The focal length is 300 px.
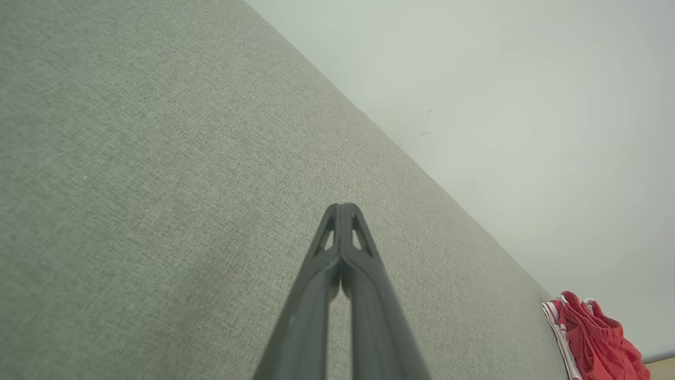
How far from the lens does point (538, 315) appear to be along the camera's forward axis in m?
0.42

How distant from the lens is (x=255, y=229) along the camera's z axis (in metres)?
0.17

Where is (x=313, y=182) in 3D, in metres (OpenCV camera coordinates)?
(-0.019, -0.006, 0.223)

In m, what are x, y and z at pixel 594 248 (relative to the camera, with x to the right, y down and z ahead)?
(0.643, 0.146, 0.713)

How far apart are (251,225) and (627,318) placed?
1.23 m

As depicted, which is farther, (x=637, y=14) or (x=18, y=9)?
(x=637, y=14)

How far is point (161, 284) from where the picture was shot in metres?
0.13

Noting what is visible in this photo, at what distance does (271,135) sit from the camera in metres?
0.22

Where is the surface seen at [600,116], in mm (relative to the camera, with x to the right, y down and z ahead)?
(489, -137, 522)

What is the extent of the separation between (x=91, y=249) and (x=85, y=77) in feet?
0.32

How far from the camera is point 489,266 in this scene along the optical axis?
38.3 cm

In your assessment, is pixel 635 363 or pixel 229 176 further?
pixel 635 363

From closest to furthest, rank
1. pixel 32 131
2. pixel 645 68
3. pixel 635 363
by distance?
pixel 32 131 → pixel 635 363 → pixel 645 68

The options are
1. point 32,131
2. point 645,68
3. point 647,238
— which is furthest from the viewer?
point 647,238

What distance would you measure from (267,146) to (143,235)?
0.10 meters

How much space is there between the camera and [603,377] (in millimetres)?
366

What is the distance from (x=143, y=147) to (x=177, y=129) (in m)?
0.02

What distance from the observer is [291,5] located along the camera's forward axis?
18.93 inches

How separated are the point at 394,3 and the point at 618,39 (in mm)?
369

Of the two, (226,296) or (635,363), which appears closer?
(226,296)

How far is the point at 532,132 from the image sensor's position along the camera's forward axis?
1.836 feet

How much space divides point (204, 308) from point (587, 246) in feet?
2.95

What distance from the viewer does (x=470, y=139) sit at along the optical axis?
0.58 meters
